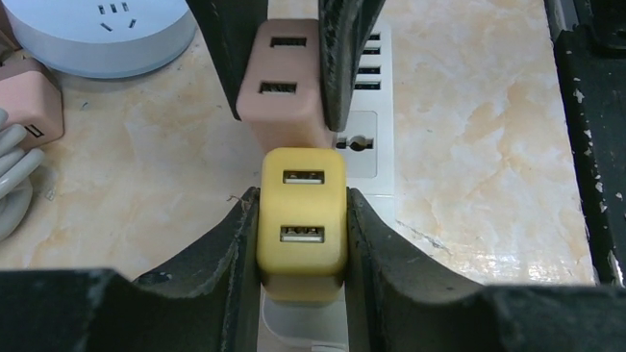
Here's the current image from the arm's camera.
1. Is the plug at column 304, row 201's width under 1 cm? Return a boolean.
false
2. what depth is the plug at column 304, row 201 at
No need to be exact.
Estimated at 12 cm.
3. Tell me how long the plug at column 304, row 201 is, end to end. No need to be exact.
It comes to about 5 cm.
